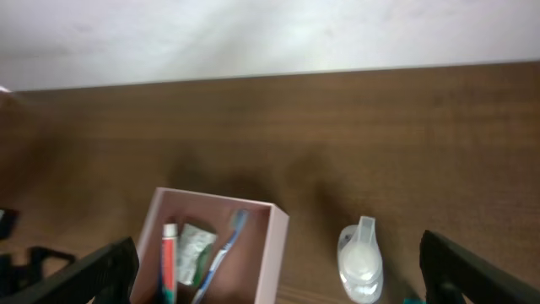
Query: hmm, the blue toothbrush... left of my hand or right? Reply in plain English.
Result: I'm going with left.
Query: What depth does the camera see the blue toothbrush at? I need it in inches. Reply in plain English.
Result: 18.0 inches, roughly.
